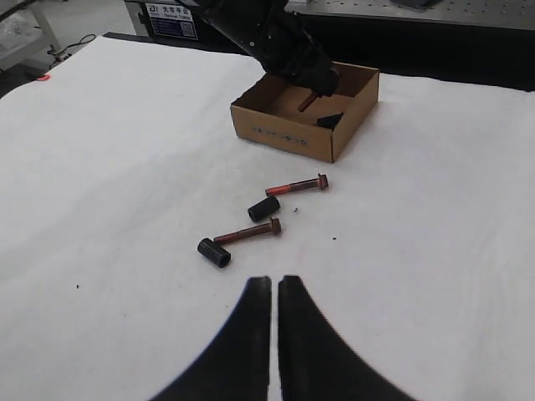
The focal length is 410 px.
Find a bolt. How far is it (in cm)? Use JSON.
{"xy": [273, 225], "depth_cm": 43.3}
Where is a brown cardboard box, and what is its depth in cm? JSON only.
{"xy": [266, 116], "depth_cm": 51.3}
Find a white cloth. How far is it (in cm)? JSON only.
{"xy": [127, 167], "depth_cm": 56.0}
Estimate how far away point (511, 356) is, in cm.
32.6
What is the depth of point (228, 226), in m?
0.46
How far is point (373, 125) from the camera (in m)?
0.55
